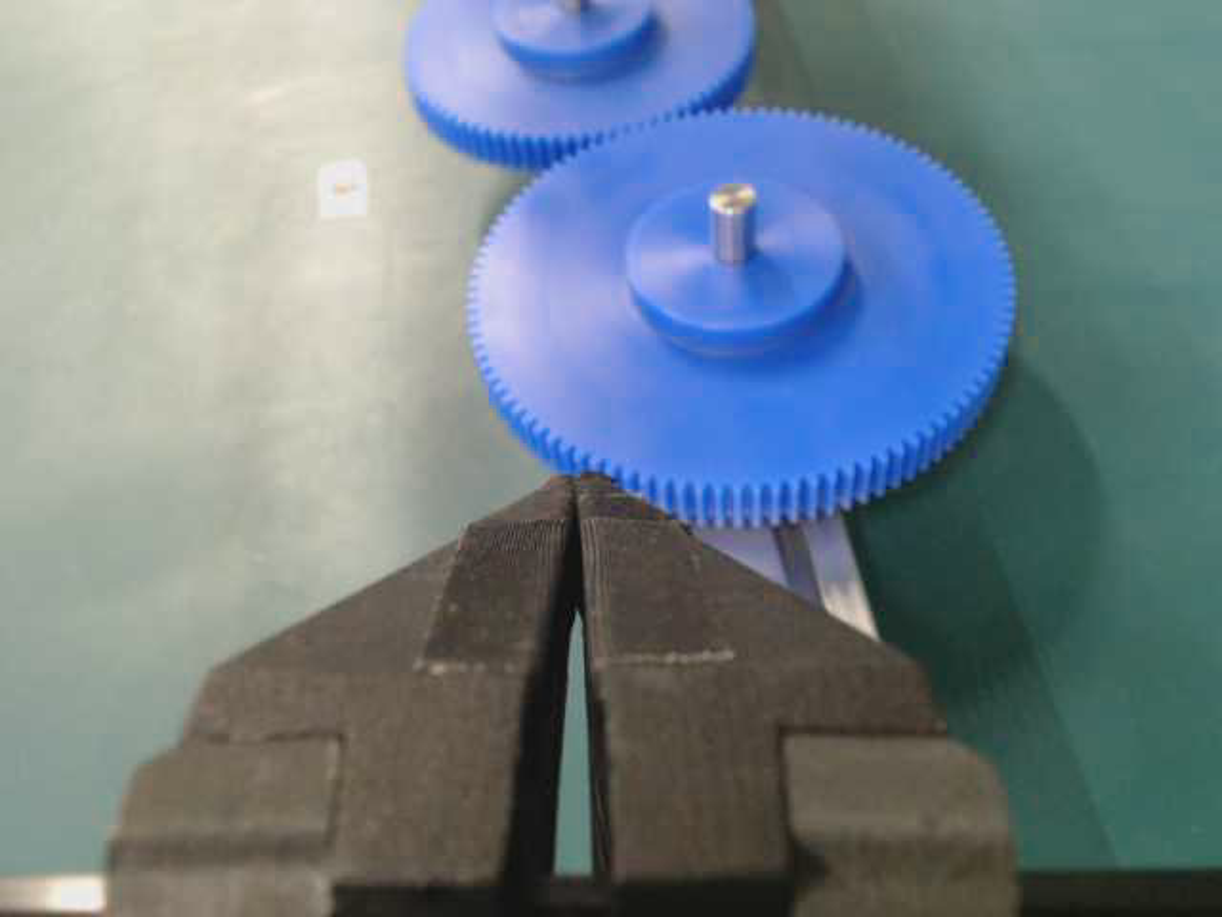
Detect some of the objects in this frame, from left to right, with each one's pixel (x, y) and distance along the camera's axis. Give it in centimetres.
1. blue plastic gear: [508, 83]; 42.3 cm
2. metal rail: [816, 560]; 33.1 cm
3. blue plastic gear: [867, 331]; 33.6 cm

